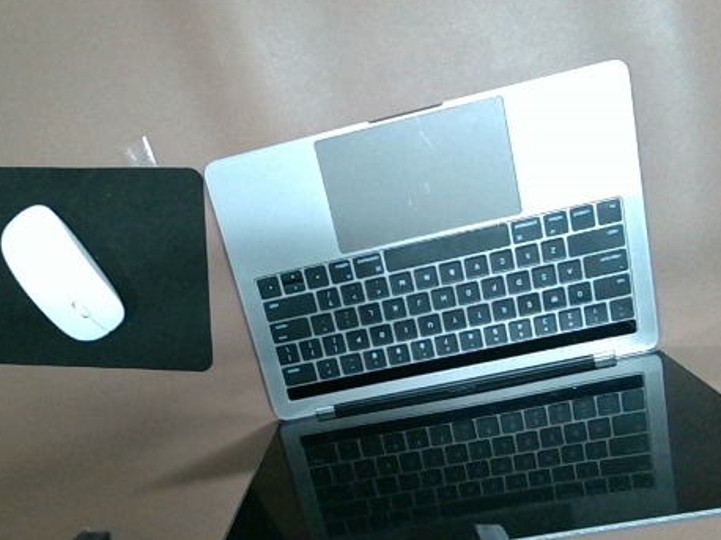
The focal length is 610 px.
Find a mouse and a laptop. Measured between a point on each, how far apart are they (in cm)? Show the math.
Mouse: at (51, 265), depth ~ 46.0 cm
Laptop: at (449, 249), depth ~ 44.8 cm
Difference across the image ~ 29.9 cm
Depth difference = 46.0 - 44.8 = 1.2 cm
Straight-line distance = sqrt(difference across the image**2 + depth difference**2) = sqrt(29.9**2 + 1.2**2) = 29.9 cm
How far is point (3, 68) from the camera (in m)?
0.445
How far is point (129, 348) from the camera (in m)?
0.496
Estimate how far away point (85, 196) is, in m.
0.465
